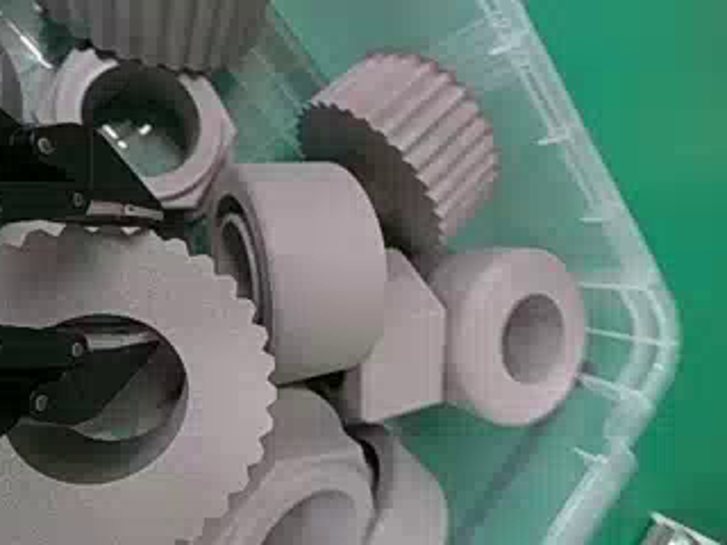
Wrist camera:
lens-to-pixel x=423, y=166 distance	8.8 inches.
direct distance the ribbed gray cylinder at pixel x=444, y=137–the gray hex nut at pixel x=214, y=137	4.2 inches.
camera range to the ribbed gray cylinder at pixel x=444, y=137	8.9 inches.
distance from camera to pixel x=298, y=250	7.6 inches.
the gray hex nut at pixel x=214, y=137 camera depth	8.9 inches.
